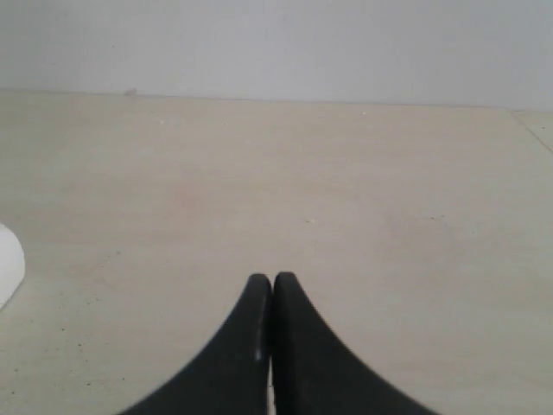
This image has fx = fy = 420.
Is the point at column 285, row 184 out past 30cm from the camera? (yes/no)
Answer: Yes
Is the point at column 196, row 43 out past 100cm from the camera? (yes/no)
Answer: No
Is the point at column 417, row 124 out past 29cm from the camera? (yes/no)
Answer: Yes
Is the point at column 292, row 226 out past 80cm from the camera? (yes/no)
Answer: No
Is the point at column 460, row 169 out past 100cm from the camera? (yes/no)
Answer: No
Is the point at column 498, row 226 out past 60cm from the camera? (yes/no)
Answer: No
